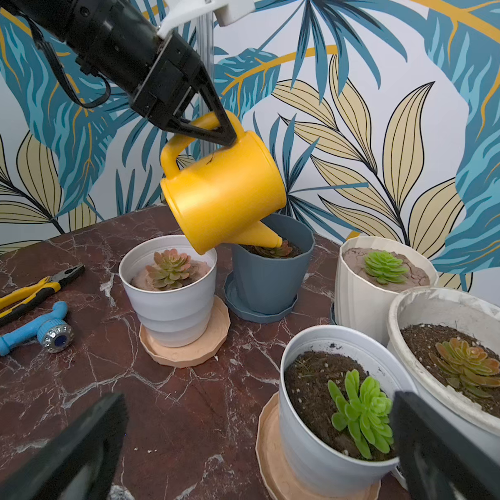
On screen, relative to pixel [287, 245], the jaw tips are lower.
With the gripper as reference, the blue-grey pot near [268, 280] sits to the right.
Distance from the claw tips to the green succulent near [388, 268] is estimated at 366 mm.
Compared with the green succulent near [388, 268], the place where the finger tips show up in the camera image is lower.
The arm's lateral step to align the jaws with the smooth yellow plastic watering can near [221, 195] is 44 mm left.
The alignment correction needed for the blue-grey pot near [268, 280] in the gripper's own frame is 14 mm right and 141 mm down.
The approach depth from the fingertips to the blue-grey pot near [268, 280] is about 290 mm.
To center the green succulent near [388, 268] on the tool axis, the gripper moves 186 mm right and 121 mm down.
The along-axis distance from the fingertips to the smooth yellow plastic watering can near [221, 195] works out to 248 mm.
